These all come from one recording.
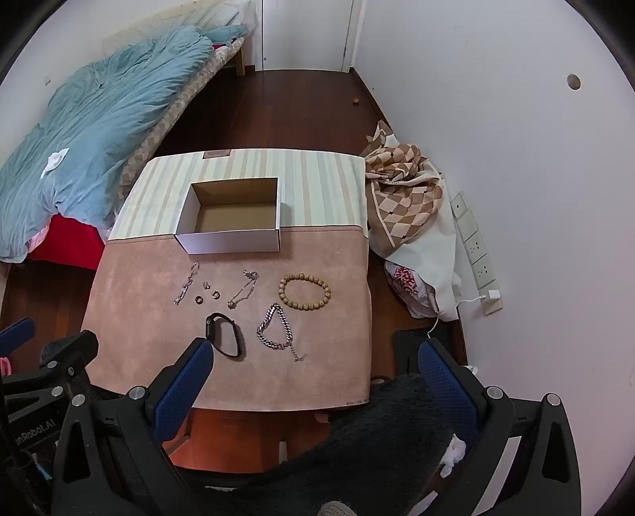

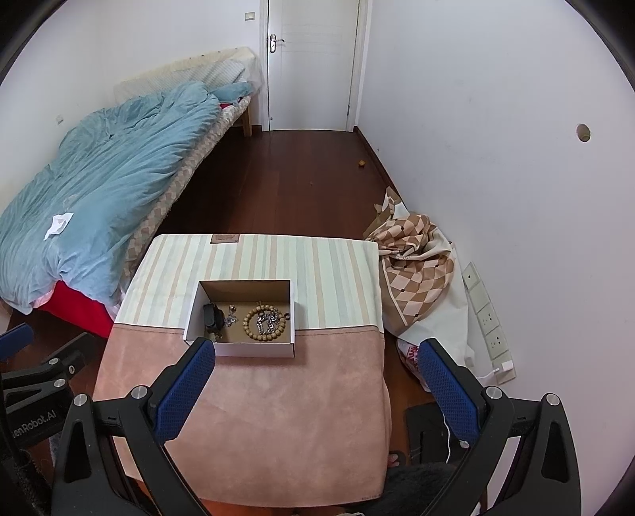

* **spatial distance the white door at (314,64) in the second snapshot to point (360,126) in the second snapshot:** 77.8 centimetres
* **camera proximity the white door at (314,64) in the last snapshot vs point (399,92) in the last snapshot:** point (399,92) in the last snapshot
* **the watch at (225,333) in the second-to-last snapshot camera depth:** 36.5 centimetres
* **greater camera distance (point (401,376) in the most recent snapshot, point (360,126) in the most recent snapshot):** point (360,126) in the most recent snapshot
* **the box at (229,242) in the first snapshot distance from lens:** 39.2 centimetres
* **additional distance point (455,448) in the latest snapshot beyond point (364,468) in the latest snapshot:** 30.0 centimetres
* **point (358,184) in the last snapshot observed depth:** 157.9 centimetres
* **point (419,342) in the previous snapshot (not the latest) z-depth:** 80.0 centimetres
